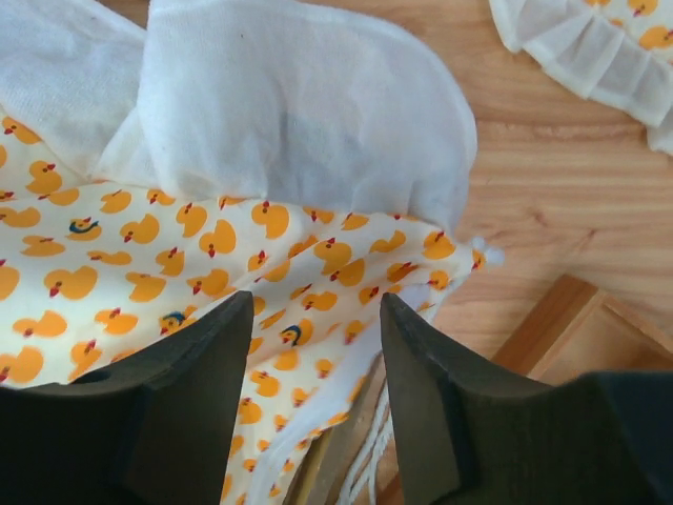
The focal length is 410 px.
Checking: how far is pixel (654, 86) from my camera right now?
A) 0.245 m
B) 0.480 m
Answer: A) 0.245 m
Checking: how far is pixel (654, 66) from my camera right now?
A) 0.238 m
B) 0.785 m
C) 0.432 m
Answer: A) 0.238 m
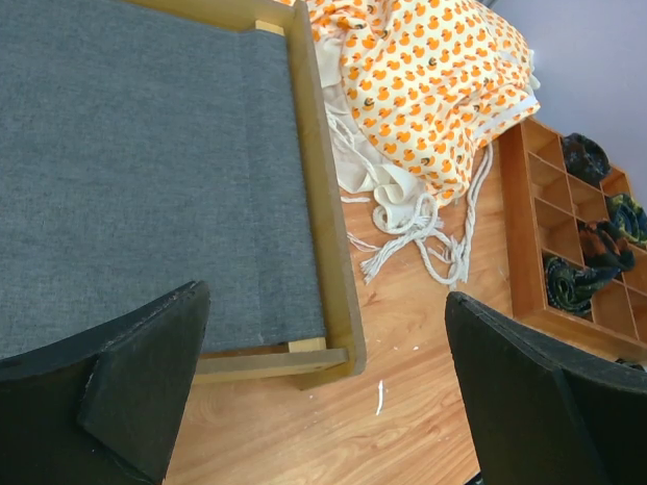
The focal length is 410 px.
Checking: how far is pixel (283, 309) from my camera right now?
A) 0.603 m
B) 0.308 m
Answer: B) 0.308 m
Checking: how far is pixel (511, 20) from my camera right now?
A) 0.414 m
B) 0.840 m
Answer: B) 0.840 m
